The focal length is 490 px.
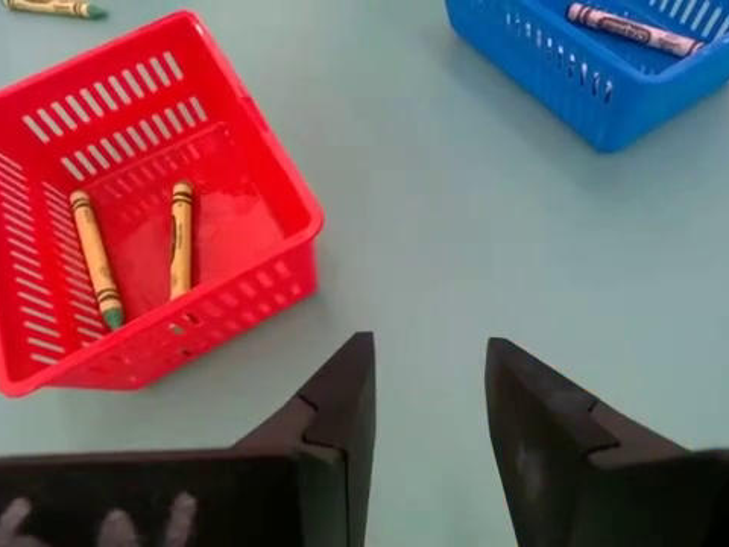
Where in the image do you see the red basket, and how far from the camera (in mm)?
(0, 137), 231 mm

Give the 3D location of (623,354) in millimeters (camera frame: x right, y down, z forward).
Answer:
(99, 31, 183)

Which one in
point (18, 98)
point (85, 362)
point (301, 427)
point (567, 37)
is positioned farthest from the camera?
point (18, 98)

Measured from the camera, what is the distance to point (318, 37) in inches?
12.08

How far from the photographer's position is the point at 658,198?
0.701 feet

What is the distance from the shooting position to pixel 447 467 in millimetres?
174

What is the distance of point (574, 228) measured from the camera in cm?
21.3

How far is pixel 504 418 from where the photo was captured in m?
0.087

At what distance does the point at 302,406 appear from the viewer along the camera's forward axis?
73 mm

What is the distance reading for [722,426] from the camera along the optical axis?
0.541 ft

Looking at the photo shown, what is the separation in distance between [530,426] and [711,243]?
0.572ft

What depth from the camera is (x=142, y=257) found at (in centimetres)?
24.1

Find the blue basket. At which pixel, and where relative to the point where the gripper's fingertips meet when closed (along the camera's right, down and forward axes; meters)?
(586,69), offset (0.078, -0.106, 0.096)

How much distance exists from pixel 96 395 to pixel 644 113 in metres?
0.259

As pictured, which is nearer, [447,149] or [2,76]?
[447,149]

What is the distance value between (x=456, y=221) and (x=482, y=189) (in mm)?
22

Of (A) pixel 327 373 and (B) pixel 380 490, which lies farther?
(B) pixel 380 490

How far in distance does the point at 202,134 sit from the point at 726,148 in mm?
262

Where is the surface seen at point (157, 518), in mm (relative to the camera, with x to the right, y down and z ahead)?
(-16, 19, 39)
